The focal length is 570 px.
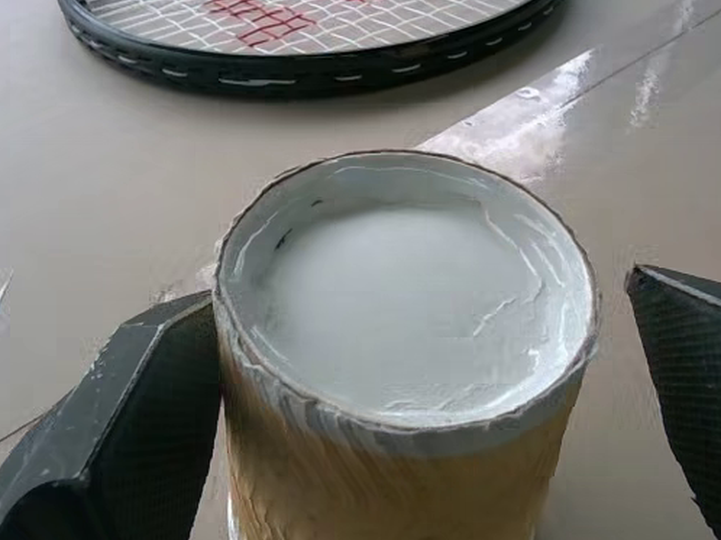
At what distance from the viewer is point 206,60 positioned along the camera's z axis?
254 mm

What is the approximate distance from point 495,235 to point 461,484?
37 millimetres

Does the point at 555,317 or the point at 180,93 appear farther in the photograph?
the point at 180,93

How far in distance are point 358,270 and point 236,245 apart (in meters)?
0.018

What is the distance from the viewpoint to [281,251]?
0.282 feet

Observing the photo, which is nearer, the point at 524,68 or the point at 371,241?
the point at 371,241

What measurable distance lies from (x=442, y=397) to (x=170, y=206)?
6.50 inches

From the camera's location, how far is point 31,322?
0.553 feet

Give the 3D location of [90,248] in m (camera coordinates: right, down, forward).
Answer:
(-0.090, -0.007, 0.193)

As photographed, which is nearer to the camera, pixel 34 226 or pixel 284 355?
pixel 284 355

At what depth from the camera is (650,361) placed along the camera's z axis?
92 mm

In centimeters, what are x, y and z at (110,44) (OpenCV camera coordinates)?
(-12.0, -10.9, 27.7)

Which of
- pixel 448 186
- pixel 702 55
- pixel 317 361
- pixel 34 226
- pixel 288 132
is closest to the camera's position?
pixel 317 361

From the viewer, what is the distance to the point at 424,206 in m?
0.093

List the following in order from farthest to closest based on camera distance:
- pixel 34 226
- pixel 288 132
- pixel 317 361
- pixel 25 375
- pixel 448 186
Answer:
pixel 288 132 > pixel 34 226 > pixel 25 375 > pixel 448 186 > pixel 317 361

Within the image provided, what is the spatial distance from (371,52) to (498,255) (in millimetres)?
197

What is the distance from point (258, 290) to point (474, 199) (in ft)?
0.125

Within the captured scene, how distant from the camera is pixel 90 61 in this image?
284 millimetres

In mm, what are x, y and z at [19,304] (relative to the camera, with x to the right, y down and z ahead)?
(-102, 10, 174)

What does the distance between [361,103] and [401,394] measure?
0.678ft

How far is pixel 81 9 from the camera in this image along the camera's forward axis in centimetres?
29.5

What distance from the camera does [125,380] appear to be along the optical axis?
2.64 inches

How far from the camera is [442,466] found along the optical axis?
0.229 feet
